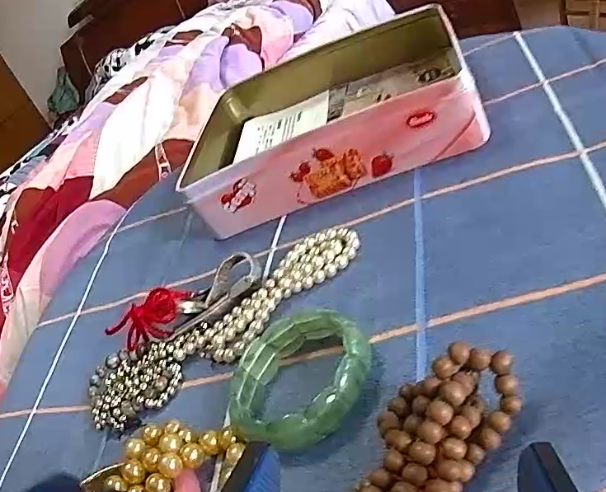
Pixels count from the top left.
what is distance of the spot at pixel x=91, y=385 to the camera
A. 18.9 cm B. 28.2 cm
B
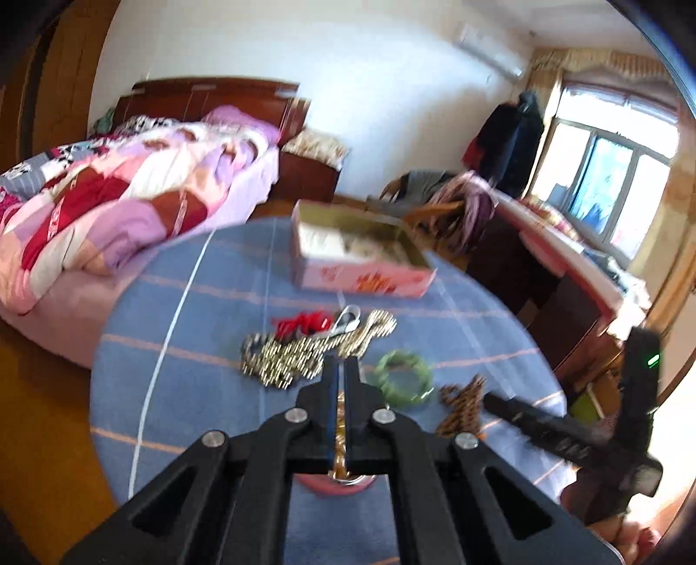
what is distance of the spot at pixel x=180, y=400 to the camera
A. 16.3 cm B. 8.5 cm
A
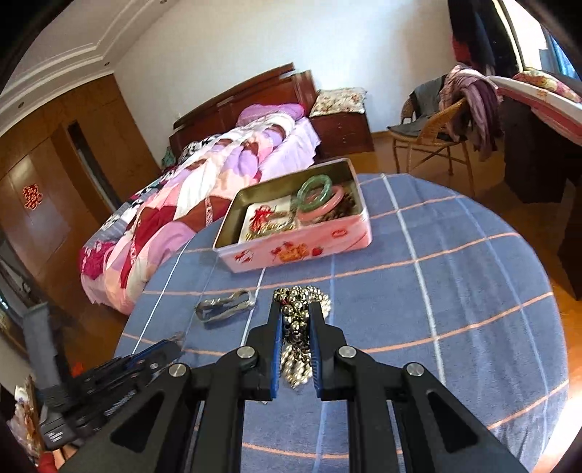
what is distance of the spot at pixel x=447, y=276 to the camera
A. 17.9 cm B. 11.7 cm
A
